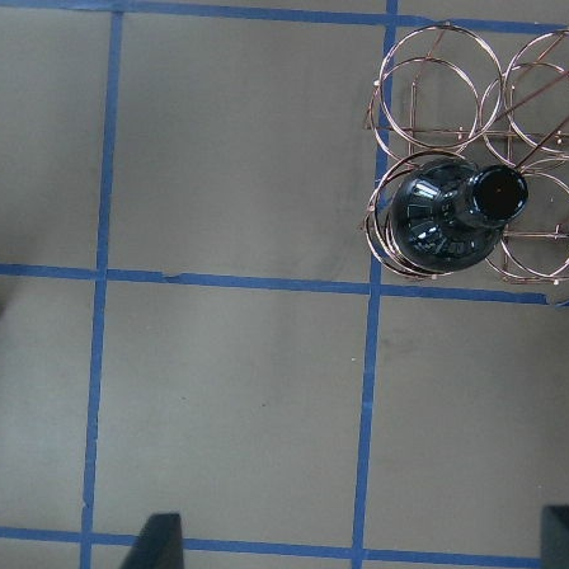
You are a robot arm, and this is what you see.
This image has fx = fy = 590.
Tell me the up/down offset of the glossy black wine bottle at 447,234 relative to the end effector's line of sight in the wrist image. (Unit: millimetres) Answer: up by 82 mm
How much more must the gripper move forward for its fingers to be level with the glossy black wine bottle at 447,234 in millimetres? Answer: 192 mm
With respect to the gripper, is the glossy black wine bottle at 447,234 located on the left or on the right? Answer: right
